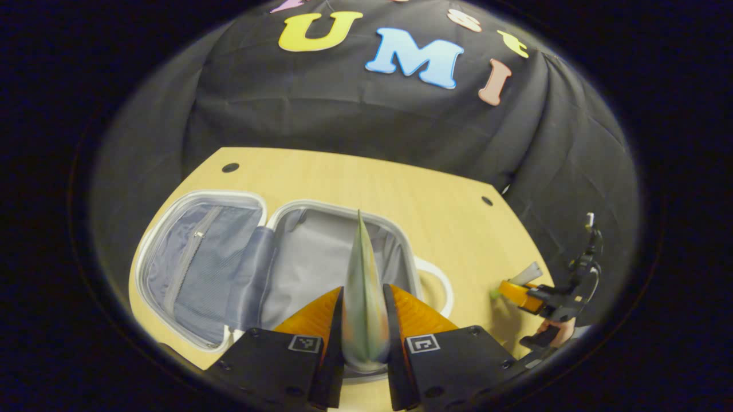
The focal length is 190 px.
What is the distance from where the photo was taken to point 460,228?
1.600 feet

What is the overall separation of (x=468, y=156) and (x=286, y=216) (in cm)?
95.4

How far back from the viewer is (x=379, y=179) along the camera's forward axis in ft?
1.966

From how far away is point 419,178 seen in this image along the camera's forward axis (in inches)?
26.65

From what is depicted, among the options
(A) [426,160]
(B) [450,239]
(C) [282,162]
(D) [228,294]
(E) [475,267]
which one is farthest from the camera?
(A) [426,160]

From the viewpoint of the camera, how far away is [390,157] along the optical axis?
2.865 ft

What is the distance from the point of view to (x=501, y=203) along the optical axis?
0.702 meters

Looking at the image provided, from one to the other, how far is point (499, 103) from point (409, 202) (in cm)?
84.9

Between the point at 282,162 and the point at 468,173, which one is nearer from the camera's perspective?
the point at 282,162

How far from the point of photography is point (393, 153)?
2.824 ft

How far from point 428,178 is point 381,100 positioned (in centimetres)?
44.8

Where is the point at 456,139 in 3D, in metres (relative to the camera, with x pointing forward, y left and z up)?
(0.794, -0.467, 0.410)

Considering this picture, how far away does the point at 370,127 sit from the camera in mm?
777

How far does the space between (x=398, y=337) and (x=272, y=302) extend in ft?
0.751

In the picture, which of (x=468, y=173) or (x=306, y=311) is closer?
(x=306, y=311)

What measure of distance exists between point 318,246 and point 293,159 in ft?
1.407

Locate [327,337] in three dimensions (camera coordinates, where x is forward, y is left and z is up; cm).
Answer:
(6.6, 1.8, -6.9)

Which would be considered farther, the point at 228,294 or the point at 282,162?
the point at 282,162

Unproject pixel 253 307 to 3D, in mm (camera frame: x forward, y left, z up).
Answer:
(175, 148, -147)

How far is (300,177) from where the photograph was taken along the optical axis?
0.524 m

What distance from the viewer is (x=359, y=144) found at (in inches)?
32.67

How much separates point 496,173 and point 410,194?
2.516 ft

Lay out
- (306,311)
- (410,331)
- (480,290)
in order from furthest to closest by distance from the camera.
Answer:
(480,290), (306,311), (410,331)
